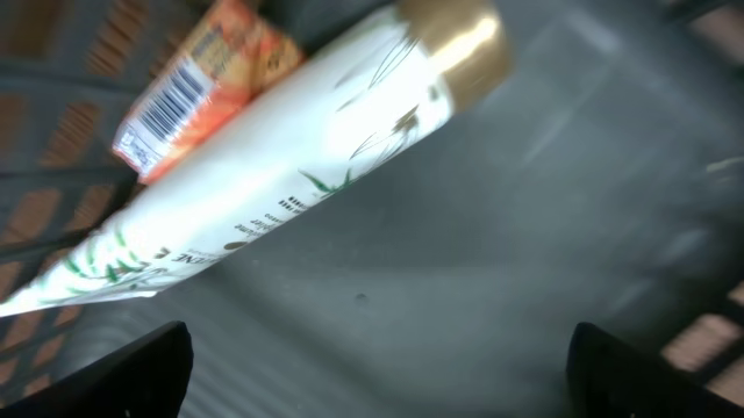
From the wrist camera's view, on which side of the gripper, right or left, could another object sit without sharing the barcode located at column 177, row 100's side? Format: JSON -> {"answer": "right"}
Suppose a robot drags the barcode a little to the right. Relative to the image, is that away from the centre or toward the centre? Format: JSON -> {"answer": "toward the centre"}
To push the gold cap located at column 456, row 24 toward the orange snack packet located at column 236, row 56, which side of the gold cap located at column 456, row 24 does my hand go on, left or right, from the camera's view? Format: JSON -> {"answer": "right"}
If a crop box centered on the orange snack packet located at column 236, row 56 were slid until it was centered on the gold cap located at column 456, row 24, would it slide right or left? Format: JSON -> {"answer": "right"}
